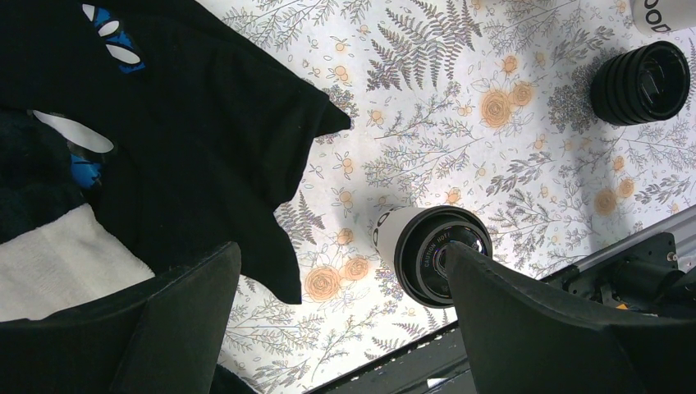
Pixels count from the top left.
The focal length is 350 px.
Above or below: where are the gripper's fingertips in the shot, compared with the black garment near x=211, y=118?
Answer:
below
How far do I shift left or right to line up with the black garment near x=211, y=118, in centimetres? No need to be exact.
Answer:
12 centimetres to the left
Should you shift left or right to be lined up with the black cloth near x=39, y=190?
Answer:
left
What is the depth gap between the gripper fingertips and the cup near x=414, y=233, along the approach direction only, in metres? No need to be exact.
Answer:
approx. 0.08 metres
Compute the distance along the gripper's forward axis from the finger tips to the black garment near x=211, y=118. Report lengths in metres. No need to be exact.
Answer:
approx. 0.17 metres
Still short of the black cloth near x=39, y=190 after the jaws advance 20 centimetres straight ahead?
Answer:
no
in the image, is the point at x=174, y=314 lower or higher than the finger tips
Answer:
lower
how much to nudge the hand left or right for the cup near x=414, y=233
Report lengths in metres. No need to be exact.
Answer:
0.05 metres to the right
